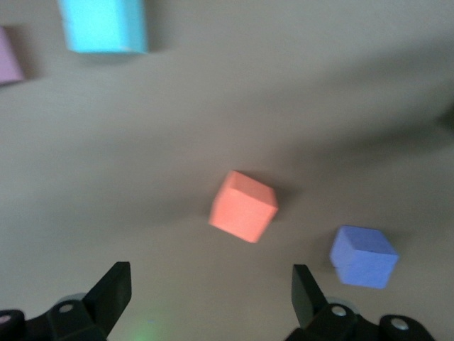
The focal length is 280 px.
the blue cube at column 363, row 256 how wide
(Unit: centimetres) 9.0 centimetres
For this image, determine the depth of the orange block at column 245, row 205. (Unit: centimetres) 34.6 centimetres
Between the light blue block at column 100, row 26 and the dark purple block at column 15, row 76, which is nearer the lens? the light blue block
